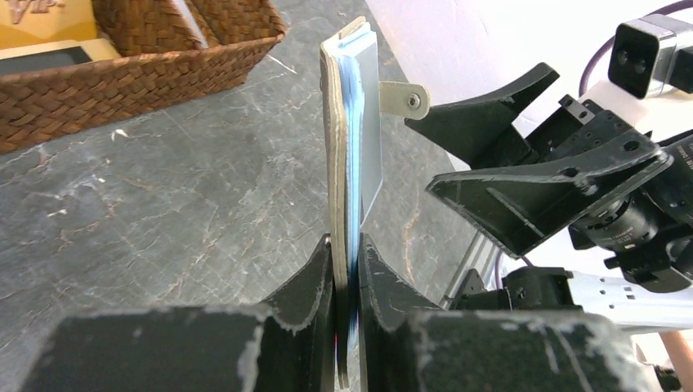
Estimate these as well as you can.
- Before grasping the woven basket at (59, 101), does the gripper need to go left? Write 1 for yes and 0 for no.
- 1
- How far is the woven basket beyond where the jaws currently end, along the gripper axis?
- approx. 84 mm
